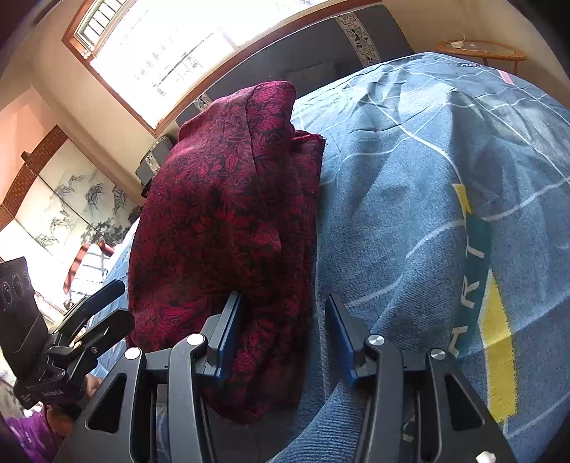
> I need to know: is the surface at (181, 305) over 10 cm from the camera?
Yes
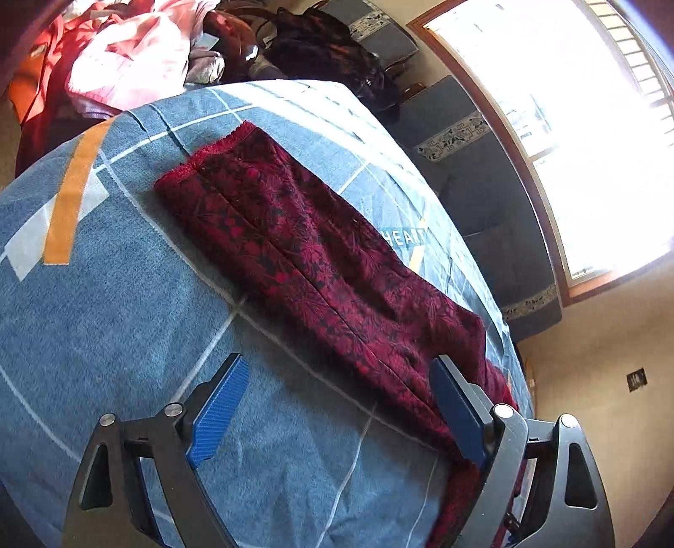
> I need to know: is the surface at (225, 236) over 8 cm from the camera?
Yes
